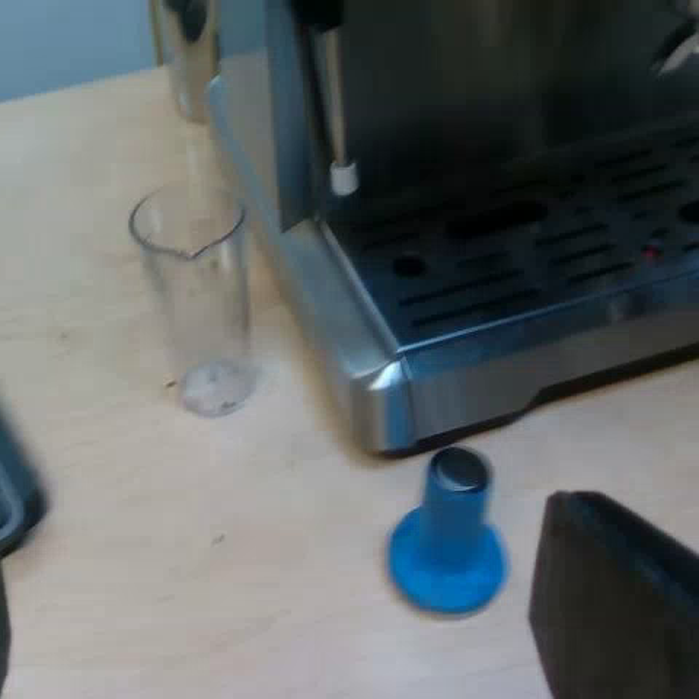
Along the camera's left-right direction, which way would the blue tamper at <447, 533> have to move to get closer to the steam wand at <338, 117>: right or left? Left.
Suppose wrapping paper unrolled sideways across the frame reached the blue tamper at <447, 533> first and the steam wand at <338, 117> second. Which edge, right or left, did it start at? Right.
